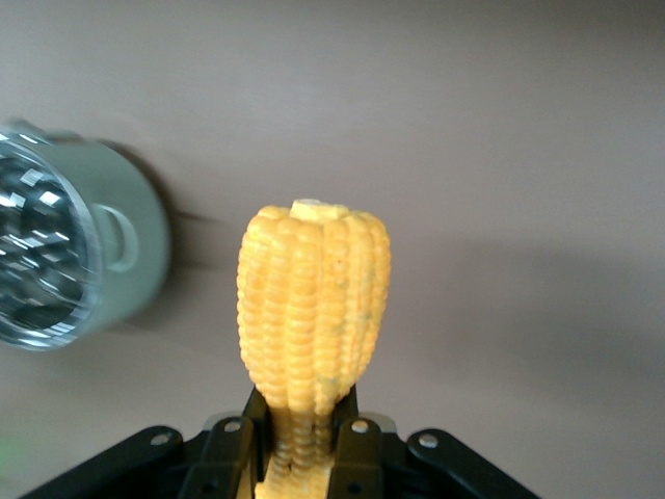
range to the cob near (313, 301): 11.4 cm
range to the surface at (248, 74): 47.2 cm
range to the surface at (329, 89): 45.4 cm
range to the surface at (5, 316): 47.0 cm
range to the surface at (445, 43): 41.7 cm
